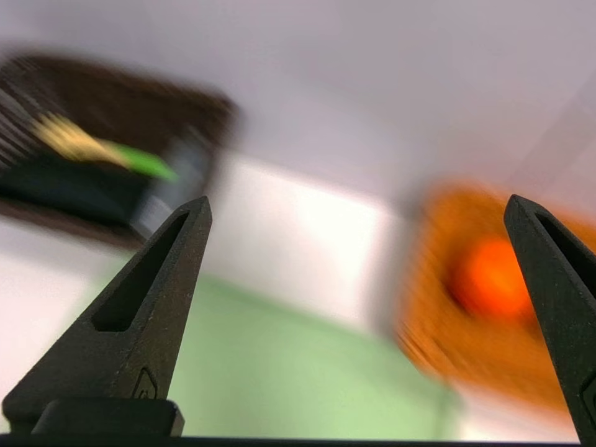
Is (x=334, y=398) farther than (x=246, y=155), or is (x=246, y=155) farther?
(x=246, y=155)

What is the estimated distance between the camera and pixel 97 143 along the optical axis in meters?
0.51

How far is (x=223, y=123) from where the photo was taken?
0.43 meters

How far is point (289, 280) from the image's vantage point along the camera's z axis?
442mm

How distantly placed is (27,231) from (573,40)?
0.55 m

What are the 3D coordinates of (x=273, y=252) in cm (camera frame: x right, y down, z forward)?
(-2.7, 3.3, 46.0)

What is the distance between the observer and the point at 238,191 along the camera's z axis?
0.50 metres

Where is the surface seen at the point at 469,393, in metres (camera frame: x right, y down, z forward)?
(0.169, 0.168, 0.385)

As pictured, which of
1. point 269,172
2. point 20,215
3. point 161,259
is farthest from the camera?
point 269,172

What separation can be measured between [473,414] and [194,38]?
1.490 ft

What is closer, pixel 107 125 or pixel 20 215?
pixel 20 215

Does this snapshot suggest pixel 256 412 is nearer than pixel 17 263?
Yes

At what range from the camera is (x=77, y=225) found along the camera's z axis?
365mm

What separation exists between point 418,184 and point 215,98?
242mm

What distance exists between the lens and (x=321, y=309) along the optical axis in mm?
424

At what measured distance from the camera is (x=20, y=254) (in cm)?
45.5

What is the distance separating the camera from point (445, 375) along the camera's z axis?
0.32m

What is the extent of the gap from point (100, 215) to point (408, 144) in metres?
0.34

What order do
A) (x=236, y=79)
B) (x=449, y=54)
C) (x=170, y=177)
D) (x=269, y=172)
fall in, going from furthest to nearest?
(x=269, y=172) > (x=170, y=177) > (x=236, y=79) > (x=449, y=54)

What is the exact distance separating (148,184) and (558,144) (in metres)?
0.42

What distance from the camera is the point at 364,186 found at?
494 millimetres

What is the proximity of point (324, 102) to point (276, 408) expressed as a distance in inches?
11.78

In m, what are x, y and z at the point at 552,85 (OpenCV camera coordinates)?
(0.195, -0.106, 0.296)
